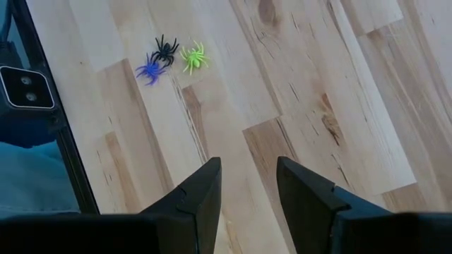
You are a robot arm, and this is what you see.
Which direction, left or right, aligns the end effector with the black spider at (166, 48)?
left
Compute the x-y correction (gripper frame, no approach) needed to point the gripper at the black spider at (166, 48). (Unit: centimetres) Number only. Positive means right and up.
(-7.9, 4.9)
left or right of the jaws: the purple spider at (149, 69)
left
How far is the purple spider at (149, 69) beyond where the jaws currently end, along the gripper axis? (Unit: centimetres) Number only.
15.7
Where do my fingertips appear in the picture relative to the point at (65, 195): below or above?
above
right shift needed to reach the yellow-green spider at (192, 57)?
nope
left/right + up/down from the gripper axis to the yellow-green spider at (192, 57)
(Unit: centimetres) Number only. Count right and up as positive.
(-5.0, 4.0)
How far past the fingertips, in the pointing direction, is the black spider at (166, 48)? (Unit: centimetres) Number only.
16.2
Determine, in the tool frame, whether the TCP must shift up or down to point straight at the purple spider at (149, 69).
up
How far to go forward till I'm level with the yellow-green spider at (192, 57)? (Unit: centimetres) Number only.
15.3
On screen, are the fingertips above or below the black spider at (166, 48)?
below
